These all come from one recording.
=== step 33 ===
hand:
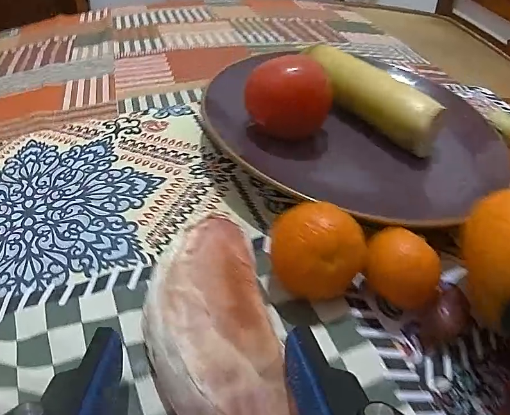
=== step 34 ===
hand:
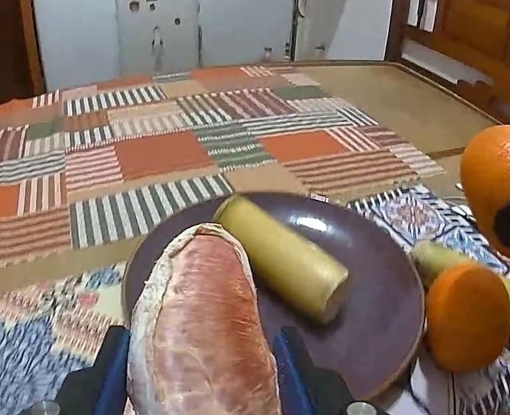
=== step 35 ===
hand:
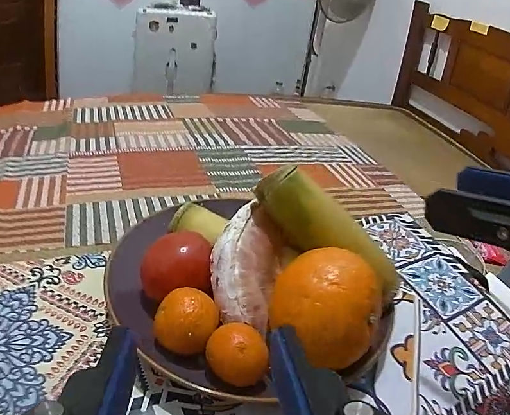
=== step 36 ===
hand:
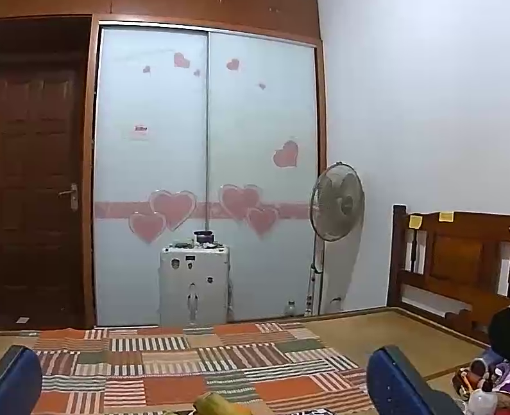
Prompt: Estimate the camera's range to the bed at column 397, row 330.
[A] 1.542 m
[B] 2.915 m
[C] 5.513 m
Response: A

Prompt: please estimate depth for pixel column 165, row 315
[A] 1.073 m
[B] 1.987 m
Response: B

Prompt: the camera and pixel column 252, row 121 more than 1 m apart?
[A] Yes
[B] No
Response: A

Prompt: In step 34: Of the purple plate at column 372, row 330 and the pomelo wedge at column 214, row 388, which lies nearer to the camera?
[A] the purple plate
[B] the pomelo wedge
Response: B

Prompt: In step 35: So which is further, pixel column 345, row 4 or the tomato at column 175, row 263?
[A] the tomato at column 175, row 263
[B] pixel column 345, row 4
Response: B

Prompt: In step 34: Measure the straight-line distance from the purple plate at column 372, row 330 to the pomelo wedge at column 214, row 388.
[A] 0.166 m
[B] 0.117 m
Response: A

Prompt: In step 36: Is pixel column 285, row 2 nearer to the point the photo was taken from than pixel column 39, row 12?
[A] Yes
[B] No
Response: B

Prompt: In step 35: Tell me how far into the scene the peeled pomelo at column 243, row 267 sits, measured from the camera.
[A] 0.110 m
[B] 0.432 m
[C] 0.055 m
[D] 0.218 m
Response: D

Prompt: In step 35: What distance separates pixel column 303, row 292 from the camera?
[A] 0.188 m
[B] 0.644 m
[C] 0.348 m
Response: A

